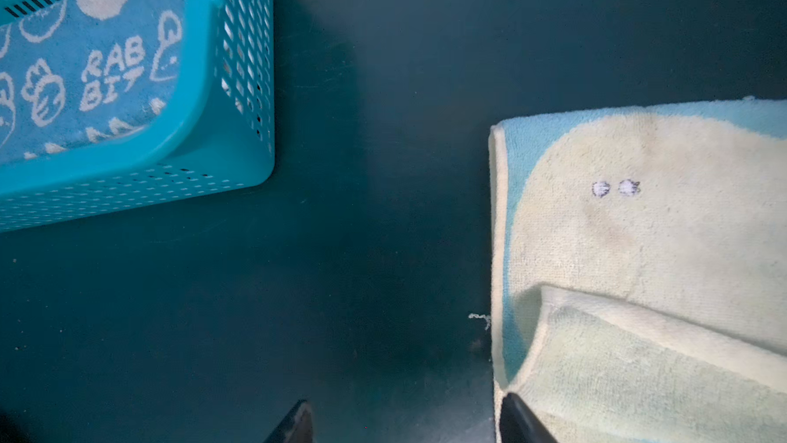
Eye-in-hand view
As shown by the wrist cam, the gripper reaches the folded blue rabbit towel at <79, 79> in aim by moving up.
Seen from the wrist camera, the folded blue rabbit towel at <79, 79> is offset from the fingertips by 24.3cm left.
To be level with the folded blue rabbit towel at <79, 79>, the gripper must still advance 19.0cm.
